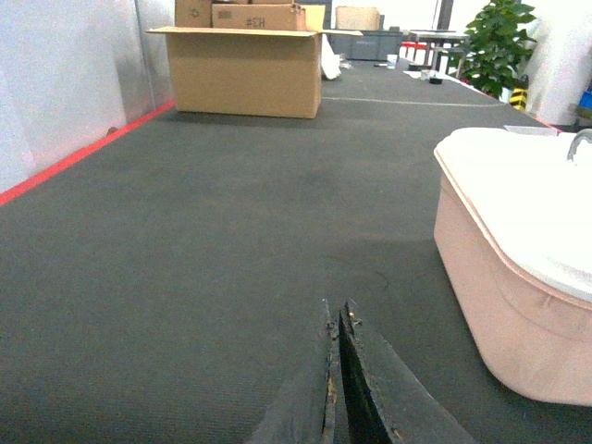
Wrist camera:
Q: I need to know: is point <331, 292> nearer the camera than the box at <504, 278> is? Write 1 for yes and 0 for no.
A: 0
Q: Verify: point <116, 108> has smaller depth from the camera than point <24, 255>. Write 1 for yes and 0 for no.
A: 0
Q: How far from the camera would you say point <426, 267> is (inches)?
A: around 19.5 inches
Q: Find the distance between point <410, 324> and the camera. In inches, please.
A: around 15.9 inches
